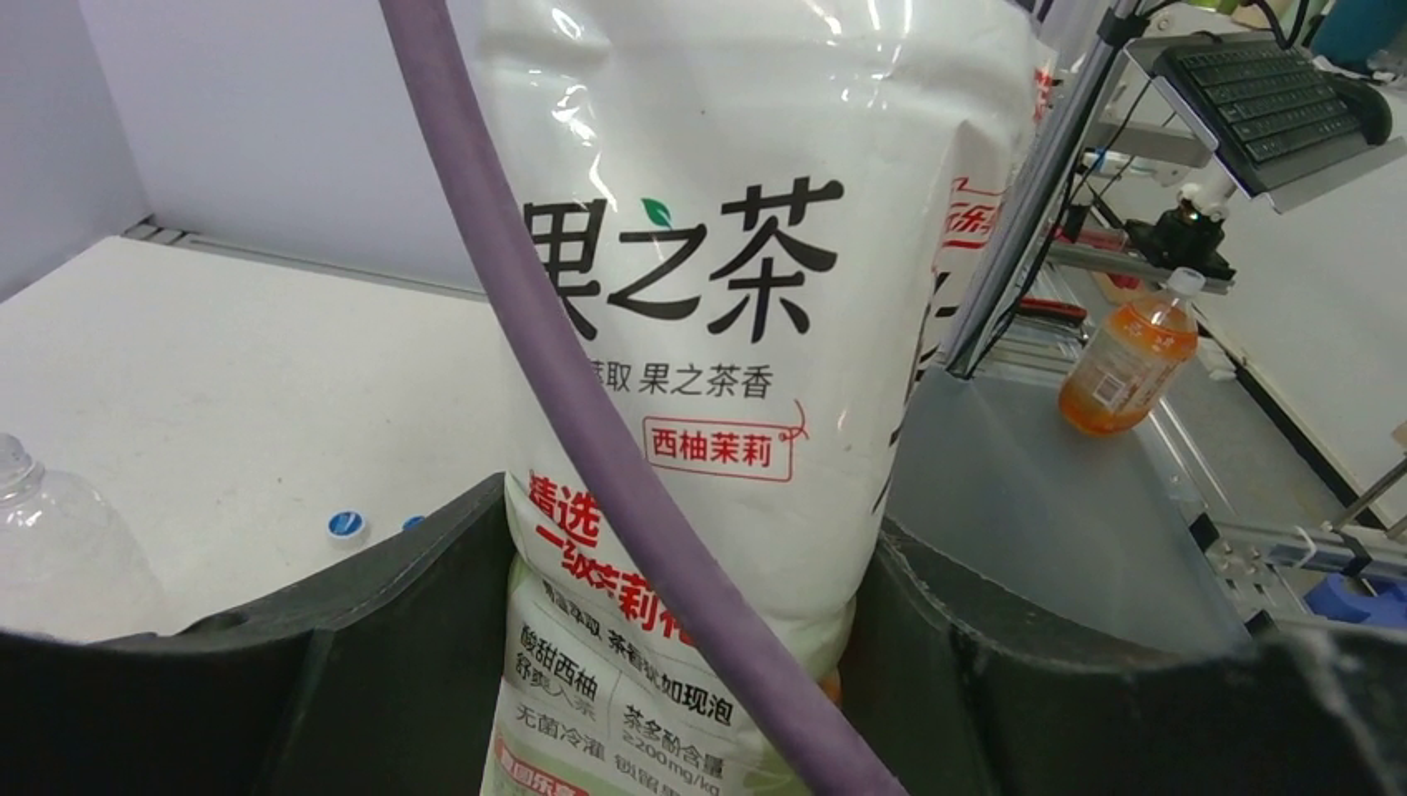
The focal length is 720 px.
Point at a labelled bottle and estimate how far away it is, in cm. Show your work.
Location: (1140, 347)
Edge pixels: (1079, 428), (1198, 274)
Size in the image = sqrt((1198 - 1079)^2 + (428 - 274)^2) = 195 px
Actual size ≈ 20.5 cm
Distance from the camera = focal length * actual size / size in the image = 720 * 20.5 / 195 = 75.7 cm
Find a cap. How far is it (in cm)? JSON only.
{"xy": [1185, 282], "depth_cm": 75.3}
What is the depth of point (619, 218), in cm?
9.2
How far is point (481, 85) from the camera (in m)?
0.099
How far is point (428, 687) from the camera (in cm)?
9.5
